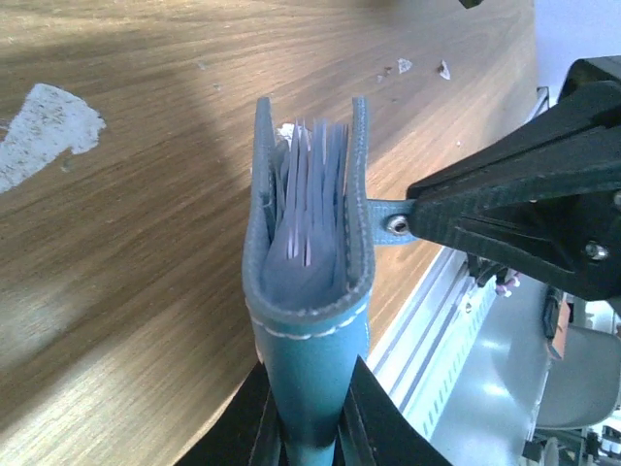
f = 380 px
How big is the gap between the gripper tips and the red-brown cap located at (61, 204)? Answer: I don't see a red-brown cap.
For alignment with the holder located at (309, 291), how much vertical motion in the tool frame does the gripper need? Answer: 3.6 centimeters up
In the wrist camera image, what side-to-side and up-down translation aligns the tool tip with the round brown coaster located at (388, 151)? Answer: I can't find the round brown coaster in this picture.
